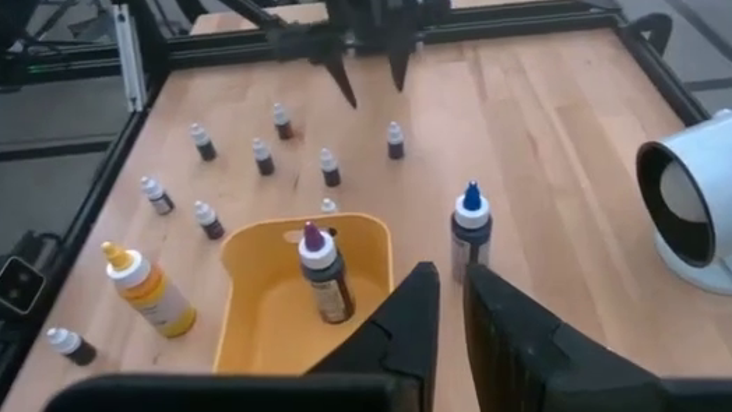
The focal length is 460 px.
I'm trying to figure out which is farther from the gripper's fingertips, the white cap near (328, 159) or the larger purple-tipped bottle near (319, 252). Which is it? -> The white cap.
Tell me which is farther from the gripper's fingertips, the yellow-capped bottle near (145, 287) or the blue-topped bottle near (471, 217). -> The yellow-capped bottle.
